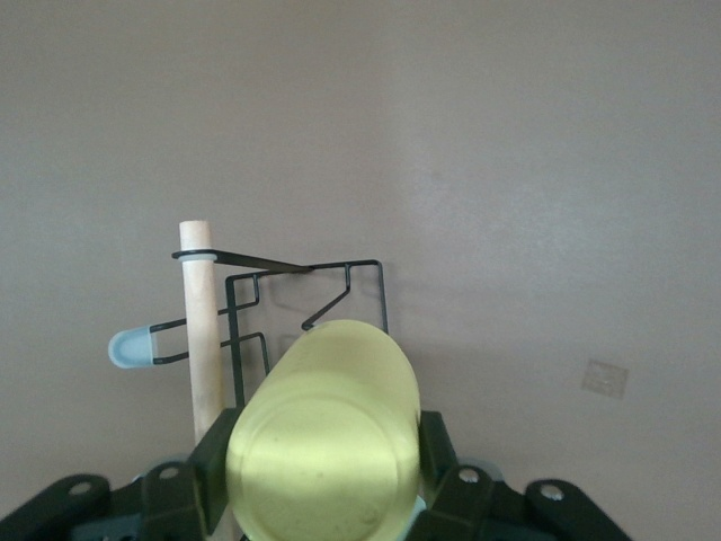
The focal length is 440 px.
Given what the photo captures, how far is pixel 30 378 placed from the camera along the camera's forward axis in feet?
1.309

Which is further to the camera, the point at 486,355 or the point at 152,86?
the point at 152,86

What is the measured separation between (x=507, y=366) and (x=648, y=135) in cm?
20.4

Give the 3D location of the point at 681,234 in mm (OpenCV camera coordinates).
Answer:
(235, -28, 319)

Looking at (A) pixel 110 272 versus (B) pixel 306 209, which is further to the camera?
(A) pixel 110 272

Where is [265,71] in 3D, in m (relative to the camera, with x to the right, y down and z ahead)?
(-0.084, -0.172, 0.373)

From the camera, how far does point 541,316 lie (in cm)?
33.3

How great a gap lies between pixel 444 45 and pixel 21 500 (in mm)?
546

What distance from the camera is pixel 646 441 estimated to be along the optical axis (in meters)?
0.318

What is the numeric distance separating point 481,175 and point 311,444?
0.903 feet

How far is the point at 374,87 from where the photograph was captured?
0.358 m

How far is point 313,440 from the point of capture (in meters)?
0.123

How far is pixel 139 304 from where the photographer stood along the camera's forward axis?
383mm

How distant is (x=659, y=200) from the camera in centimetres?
32.2

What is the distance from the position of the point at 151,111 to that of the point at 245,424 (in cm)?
35.8

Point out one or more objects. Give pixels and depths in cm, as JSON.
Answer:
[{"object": "yellow cup", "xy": [322, 441], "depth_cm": 12.3}]

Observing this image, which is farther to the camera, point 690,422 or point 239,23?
point 239,23

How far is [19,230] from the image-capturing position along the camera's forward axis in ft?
1.331
